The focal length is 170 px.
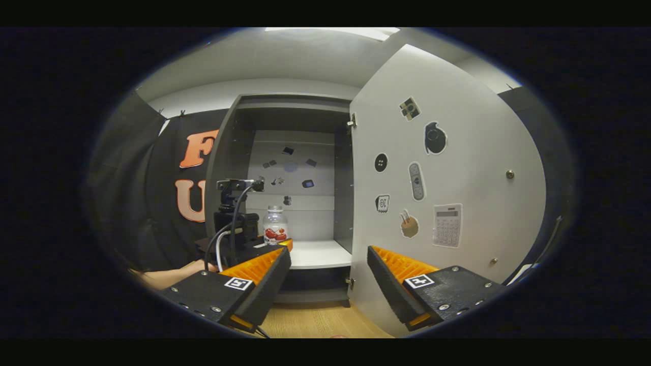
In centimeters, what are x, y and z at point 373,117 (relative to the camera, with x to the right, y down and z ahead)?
(10.0, -17.1, 30.9)

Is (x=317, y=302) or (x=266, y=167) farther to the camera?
(x=266, y=167)

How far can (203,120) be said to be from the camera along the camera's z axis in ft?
2.514

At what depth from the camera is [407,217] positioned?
20.6 centimetres

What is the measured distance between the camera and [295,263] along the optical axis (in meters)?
0.423

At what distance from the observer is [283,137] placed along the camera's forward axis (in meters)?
0.708

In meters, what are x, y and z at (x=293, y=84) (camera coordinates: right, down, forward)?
(-0.431, -1.511, 1.665)

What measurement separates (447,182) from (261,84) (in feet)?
7.443

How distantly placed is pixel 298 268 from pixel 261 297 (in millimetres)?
382

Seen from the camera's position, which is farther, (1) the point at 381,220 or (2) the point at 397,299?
(1) the point at 381,220

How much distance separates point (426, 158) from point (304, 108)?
1.399ft

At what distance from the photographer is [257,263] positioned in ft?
0.350

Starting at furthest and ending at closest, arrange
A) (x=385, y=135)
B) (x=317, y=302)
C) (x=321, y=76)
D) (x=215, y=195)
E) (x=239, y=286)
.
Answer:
(x=321, y=76) → (x=317, y=302) → (x=215, y=195) → (x=385, y=135) → (x=239, y=286)

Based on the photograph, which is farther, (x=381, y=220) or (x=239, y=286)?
(x=381, y=220)

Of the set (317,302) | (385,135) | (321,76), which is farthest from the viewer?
(321,76)

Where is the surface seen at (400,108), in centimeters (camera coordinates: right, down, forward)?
(12.0, -14.5, 21.5)

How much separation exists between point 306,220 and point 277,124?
48.4 cm

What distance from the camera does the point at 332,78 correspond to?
173.5cm

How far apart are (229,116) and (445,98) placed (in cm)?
47.6

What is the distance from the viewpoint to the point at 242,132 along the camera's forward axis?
490mm

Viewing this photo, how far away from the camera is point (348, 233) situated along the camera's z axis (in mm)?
499

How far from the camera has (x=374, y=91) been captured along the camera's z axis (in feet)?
0.953

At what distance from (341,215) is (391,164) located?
0.367 metres
